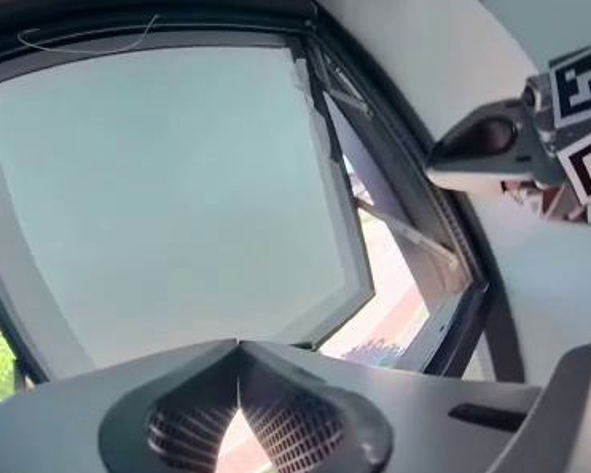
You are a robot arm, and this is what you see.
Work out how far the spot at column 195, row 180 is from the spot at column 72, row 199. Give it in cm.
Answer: 22.5
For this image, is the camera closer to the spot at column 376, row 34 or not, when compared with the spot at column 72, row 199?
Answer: no
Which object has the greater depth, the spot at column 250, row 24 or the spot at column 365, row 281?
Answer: spot at column 365, row 281
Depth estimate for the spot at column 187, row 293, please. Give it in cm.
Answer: 42.0
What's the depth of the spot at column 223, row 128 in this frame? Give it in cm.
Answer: 45.7
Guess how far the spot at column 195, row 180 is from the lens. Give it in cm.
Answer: 42.3
